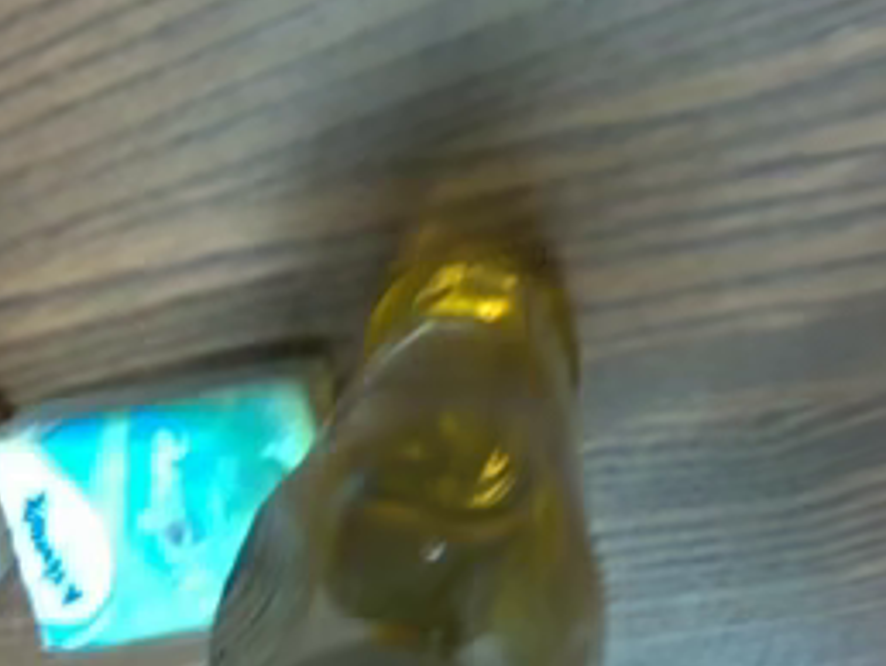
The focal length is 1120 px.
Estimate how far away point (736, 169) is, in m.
0.225
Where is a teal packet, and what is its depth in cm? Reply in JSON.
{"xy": [139, 472], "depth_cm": 23.2}
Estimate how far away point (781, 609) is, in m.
0.247
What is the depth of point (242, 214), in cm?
24.3
